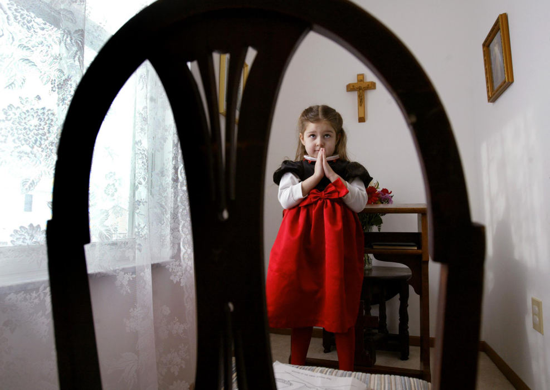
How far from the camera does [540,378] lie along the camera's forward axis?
119cm

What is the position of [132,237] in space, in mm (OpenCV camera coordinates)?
(-440, 130, 1118)

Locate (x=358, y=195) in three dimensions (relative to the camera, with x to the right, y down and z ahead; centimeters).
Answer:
(29, 0, 125)

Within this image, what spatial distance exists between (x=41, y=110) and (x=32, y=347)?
0.49m

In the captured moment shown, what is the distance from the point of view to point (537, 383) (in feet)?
3.97

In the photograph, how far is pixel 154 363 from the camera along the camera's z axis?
108cm

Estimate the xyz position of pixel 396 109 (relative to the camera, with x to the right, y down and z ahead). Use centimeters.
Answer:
(71, -50, 212)

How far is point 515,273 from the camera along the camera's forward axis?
4.71 ft

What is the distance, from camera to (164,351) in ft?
3.89

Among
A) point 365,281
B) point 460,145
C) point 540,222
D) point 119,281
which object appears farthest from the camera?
point 460,145

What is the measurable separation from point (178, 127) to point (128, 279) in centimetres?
88

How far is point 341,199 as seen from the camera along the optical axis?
50.1 inches

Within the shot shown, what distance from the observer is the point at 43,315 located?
0.75 m

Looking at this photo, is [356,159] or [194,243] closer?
[194,243]

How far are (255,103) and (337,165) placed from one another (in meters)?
1.13

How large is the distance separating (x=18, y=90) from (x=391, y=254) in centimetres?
129

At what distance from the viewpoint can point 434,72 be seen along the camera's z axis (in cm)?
207

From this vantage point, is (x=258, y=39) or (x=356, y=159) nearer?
(x=258, y=39)

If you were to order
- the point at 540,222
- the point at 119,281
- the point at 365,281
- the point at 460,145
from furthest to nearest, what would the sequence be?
1. the point at 460,145
2. the point at 365,281
3. the point at 540,222
4. the point at 119,281

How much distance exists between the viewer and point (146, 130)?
1.13 metres

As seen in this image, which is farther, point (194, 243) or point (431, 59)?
point (431, 59)

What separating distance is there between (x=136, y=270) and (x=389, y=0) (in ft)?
6.91

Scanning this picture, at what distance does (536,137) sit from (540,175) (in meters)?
0.13
